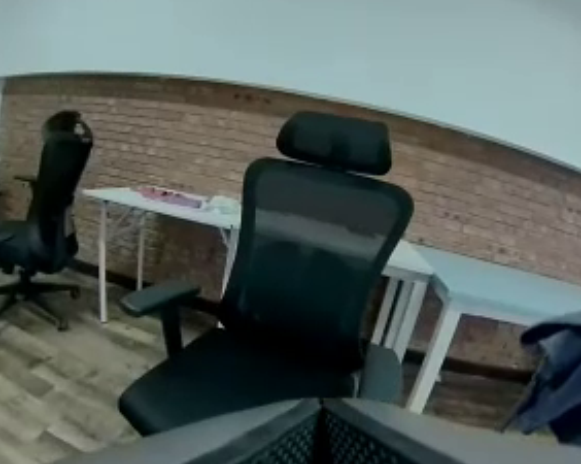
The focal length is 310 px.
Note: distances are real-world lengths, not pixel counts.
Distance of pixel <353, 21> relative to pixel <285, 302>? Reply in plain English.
The distance is about 1.45 meters.
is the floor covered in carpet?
No, it looks like wood planks.
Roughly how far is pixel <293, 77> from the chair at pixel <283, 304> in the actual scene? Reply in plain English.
About 1.21 meters, straight-line.
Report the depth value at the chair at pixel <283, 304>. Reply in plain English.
Around 0.90 meters.
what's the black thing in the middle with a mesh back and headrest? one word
Chair
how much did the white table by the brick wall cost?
Can't tell its price from the photo.
